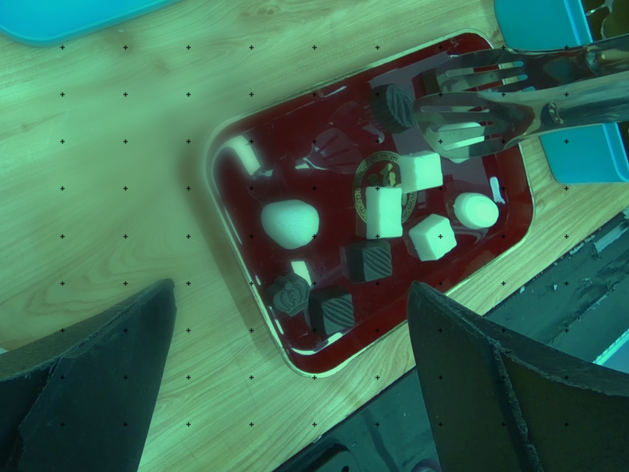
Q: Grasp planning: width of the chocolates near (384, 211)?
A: About 2.4 cm.
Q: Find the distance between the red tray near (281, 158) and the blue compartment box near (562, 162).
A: About 25.6 cm.
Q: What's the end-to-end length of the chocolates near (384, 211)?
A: About 3.4 cm.
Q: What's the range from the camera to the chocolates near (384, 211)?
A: About 28.3 cm.
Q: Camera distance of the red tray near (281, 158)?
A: About 26.4 cm.
